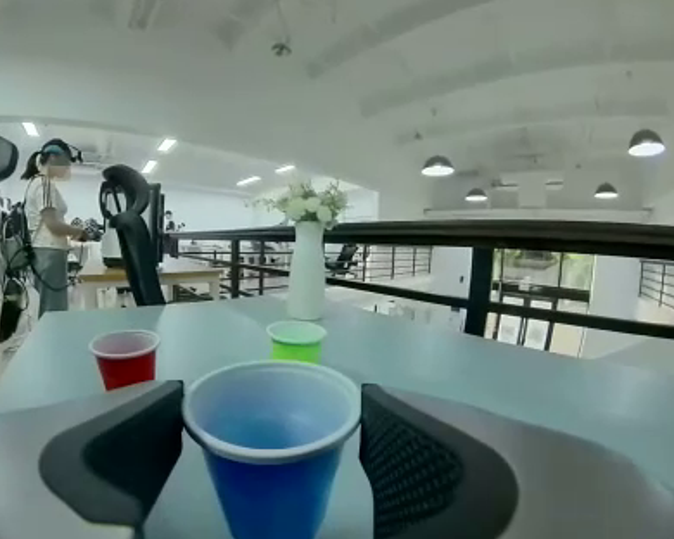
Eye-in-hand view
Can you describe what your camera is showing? A blue cup sits between the black gripper fingers above a pale table with a red cup, a green cup and a white vase of flowers, in a bright, open room with railings and a person standing at the left.
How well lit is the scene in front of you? Brightly and fairly evenly lit
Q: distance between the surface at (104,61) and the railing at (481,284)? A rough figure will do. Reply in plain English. Approximately 3.71 metres.
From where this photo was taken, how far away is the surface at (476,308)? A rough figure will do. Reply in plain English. I'd say 0.75 metres.
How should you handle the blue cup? Grip it gently to avoid crushing it
